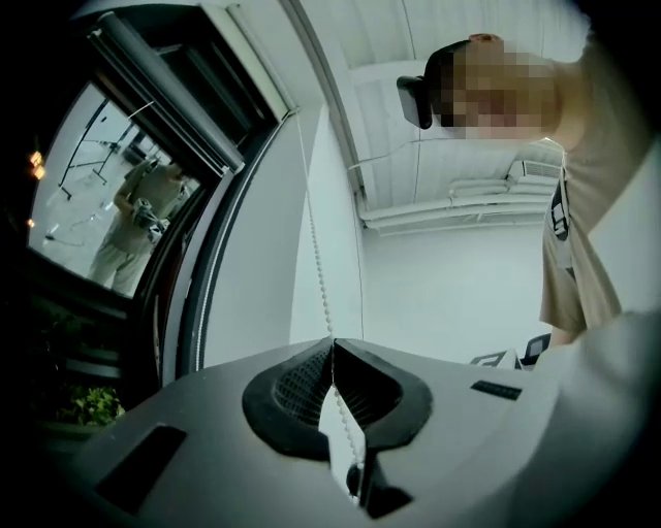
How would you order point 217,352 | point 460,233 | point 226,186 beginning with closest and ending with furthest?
point 217,352, point 226,186, point 460,233

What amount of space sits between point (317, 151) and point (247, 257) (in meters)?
0.414

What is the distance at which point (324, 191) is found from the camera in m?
0.502

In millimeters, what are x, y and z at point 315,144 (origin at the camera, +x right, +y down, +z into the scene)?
(-57, -403, 445)

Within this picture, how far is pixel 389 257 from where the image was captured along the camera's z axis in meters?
1.919

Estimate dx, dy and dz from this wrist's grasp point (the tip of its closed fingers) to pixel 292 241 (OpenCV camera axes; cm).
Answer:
(-8.4, -9.8, 18.2)

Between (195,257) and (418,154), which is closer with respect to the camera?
(195,257)

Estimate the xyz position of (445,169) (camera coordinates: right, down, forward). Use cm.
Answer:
(129.1, -109.8, 139.4)

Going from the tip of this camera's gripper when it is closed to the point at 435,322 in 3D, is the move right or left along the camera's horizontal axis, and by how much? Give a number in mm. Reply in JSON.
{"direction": "right", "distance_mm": 1108}

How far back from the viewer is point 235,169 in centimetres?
42.7

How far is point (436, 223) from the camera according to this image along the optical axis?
184.7cm

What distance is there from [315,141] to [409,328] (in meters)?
1.783

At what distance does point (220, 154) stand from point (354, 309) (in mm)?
817

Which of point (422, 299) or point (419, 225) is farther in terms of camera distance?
point (419, 225)

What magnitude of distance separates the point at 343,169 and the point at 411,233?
1.307 m

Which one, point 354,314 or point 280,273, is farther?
point 354,314

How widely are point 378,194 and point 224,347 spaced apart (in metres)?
2.112

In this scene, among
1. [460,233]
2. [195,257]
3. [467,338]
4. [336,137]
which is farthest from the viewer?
[460,233]

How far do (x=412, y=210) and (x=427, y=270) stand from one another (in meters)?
0.731

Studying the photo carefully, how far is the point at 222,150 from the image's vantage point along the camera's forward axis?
1.183 ft

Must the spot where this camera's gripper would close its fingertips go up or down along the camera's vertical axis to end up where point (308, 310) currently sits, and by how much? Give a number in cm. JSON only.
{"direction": "down", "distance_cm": 2.9}

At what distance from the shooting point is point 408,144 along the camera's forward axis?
48.39 inches

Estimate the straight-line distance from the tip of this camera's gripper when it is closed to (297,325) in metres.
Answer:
0.140

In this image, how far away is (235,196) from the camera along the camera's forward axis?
403mm

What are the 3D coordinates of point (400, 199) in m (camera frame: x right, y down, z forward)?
(0.913, -0.893, 1.932)

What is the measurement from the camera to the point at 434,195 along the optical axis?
1.779m

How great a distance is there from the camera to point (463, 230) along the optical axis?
1.764 m
